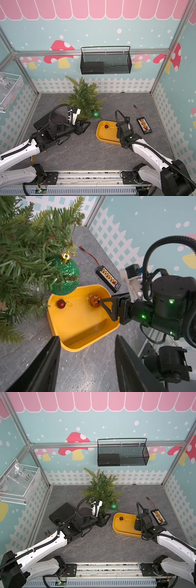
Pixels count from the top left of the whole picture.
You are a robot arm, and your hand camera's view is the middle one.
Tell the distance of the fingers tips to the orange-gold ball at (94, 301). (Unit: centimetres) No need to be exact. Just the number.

33

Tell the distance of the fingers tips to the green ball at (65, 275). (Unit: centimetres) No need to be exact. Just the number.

8

